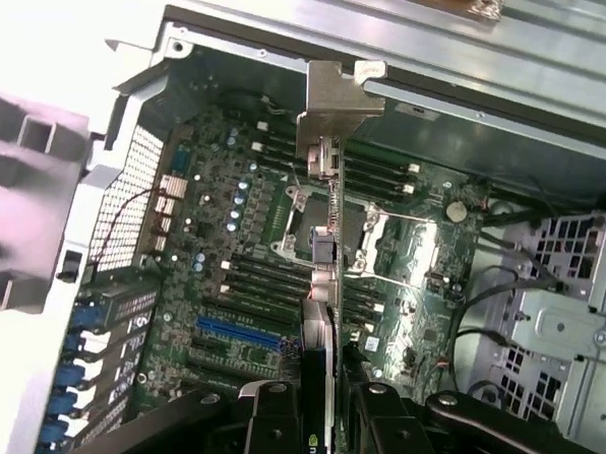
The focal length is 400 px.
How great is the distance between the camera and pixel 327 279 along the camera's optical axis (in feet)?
0.50

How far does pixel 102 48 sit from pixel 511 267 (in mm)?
472

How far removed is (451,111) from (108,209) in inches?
8.79

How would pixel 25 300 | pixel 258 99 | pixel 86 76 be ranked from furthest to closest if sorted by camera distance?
pixel 86 76 > pixel 25 300 > pixel 258 99

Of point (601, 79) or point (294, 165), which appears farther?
point (601, 79)

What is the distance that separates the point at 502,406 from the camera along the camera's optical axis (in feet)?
1.24

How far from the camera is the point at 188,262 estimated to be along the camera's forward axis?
1.264 feet

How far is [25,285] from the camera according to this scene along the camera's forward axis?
37.4 cm

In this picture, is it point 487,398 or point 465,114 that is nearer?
point 465,114

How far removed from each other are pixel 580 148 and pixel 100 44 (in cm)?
43.4

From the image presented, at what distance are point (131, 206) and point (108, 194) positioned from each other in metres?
0.07

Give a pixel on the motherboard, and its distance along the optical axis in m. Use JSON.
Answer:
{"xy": [232, 271], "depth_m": 0.382}

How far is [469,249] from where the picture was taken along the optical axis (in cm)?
39.1

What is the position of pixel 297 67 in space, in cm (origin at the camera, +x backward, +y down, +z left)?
(-24.3, -9.6, 0.3)

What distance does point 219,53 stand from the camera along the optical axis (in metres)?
0.25

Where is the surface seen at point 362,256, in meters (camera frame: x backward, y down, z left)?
(-0.384, 0.028, -0.057)

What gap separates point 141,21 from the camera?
24.0 cm

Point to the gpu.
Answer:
[328,242]

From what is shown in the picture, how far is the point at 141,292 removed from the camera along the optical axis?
0.33m
